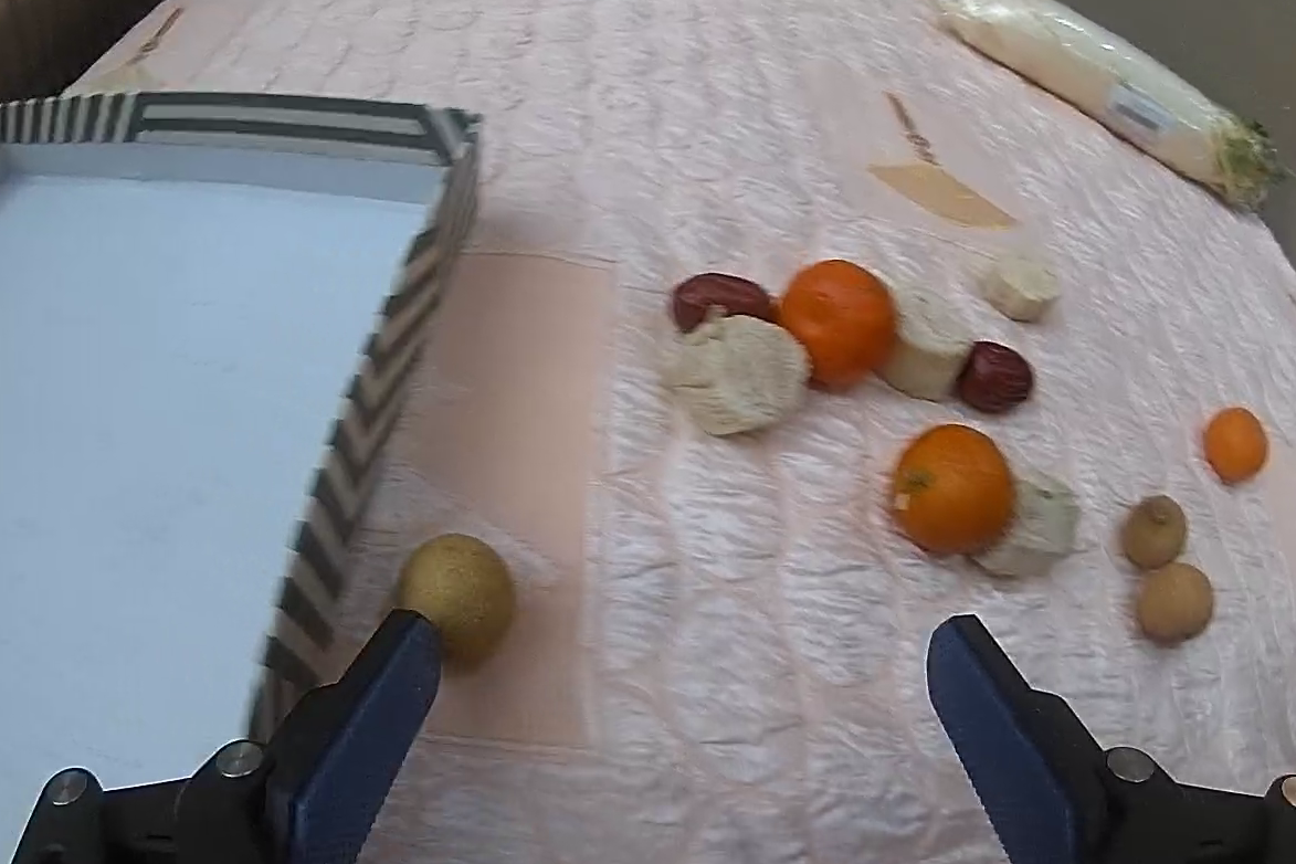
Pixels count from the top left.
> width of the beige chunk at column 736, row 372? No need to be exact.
3 cm.
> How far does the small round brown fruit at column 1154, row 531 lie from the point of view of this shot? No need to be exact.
18 cm.
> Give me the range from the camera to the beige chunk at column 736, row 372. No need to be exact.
16 cm.
